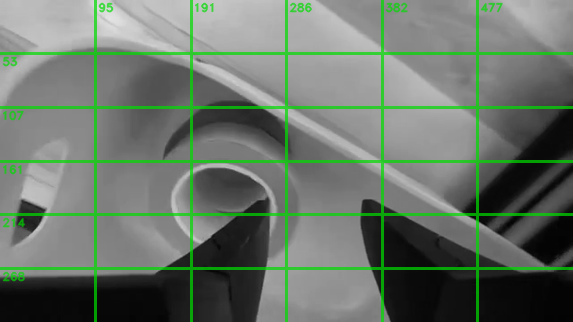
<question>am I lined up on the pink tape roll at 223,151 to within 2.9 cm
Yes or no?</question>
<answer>No.</answer>
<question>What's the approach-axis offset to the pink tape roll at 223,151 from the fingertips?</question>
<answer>Approx. 0.8 cm.</answer>
